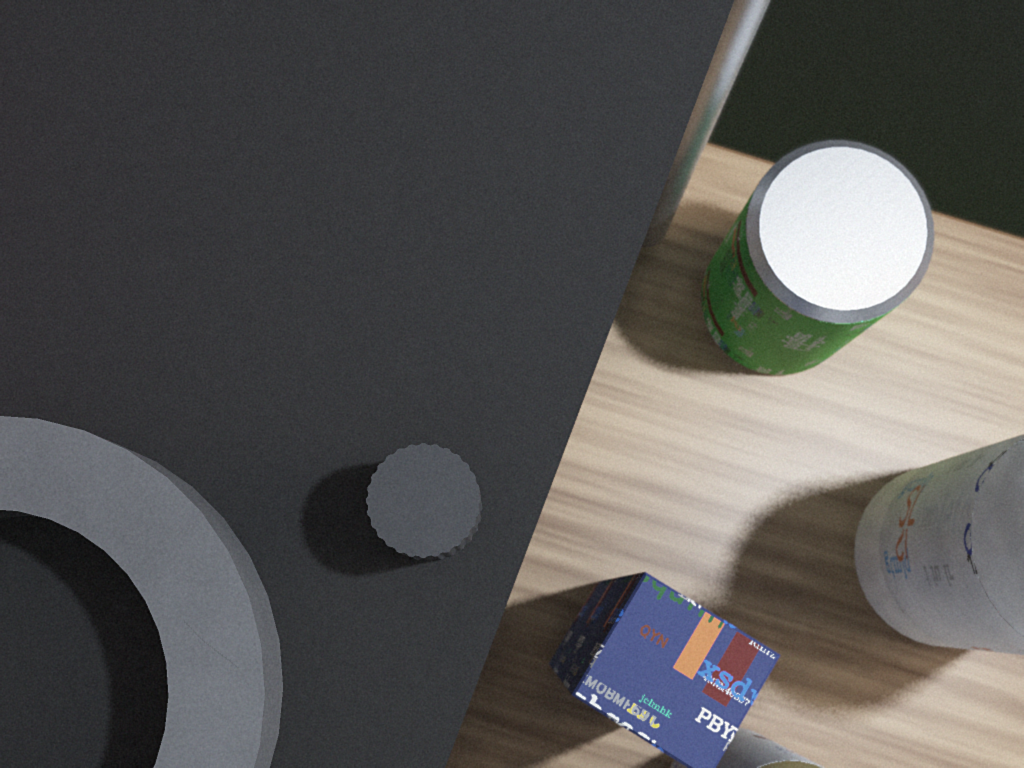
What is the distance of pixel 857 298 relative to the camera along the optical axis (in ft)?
1.598

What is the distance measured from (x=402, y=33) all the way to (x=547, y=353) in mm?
83

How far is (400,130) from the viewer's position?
326mm

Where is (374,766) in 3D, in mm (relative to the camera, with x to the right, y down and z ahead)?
(-30, 82, 305)

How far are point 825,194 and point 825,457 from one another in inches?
5.82

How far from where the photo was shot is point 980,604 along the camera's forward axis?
1.494 feet

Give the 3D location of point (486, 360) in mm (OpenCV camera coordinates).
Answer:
(-6, -5, 318)

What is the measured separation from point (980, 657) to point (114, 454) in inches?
16.50

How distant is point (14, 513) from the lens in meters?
0.303

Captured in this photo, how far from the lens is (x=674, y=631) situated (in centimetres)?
39.3

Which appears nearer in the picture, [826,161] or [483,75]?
[483,75]

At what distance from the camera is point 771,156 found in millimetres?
1406

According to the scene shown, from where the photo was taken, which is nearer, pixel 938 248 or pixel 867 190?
pixel 867 190

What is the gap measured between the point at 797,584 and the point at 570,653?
0.463 feet

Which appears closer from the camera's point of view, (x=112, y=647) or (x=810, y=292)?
(x=112, y=647)

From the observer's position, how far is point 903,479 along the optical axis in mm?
572

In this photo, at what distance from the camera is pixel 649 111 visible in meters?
0.327
